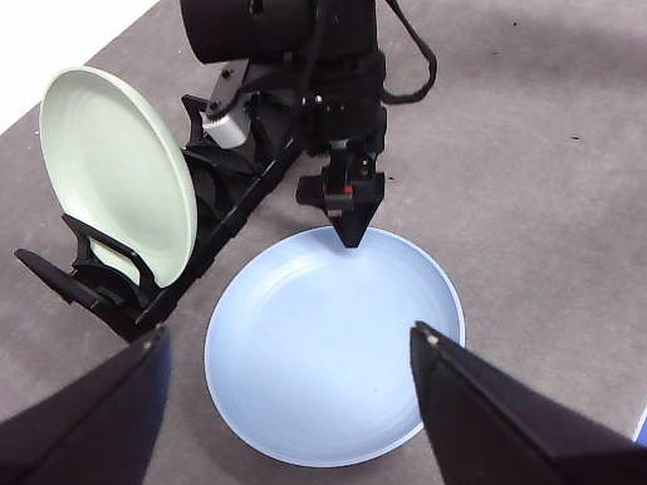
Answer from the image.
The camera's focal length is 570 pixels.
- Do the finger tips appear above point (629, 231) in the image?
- no
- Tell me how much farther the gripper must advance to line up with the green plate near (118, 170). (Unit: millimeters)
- about 375 millimetres
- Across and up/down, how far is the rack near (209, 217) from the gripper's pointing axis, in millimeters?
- left 78 millimetres, down 110 millimetres
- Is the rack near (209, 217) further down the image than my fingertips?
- no
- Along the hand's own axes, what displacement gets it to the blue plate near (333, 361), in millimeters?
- right 33 millimetres, down 180 millimetres, forward 263 millimetres
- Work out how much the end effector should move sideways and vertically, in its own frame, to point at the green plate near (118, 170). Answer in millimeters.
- left 152 millimetres, down 57 millimetres
